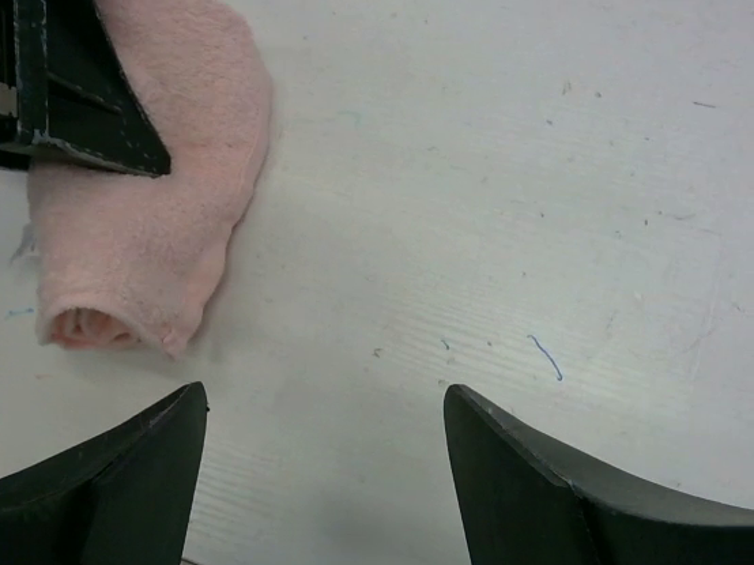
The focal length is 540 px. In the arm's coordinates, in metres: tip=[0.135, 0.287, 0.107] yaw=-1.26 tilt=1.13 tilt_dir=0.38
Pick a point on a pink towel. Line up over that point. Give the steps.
Pink towel: at (132, 248)
Where the gripper would land: (358, 427)
Offset right in the picture ≈ -0.082 m
Offset up in the picture ≈ 0.065 m
Picture right, in the arm's axes = (cos(yaw), sin(yaw)) = (cos(-1.26), sin(-1.26)) = (0.306, -0.952)
Picture up, in the arm's axes = (-sin(yaw), cos(yaw)) = (0.952, 0.306)
Move = offset right · picture right + offset up · picture up = -0.082 · (0.306, -0.952) + 0.065 · (0.952, 0.306) = (0.037, 0.098) m
New position = tip + move = (0.135, 0.287) + (0.037, 0.098) = (0.172, 0.385) m
Distance to move = √(0.037² + 0.098²) = 0.105 m
Lined up to begin with (within 0.02 m)? 0.105 ≥ 0.02, so no
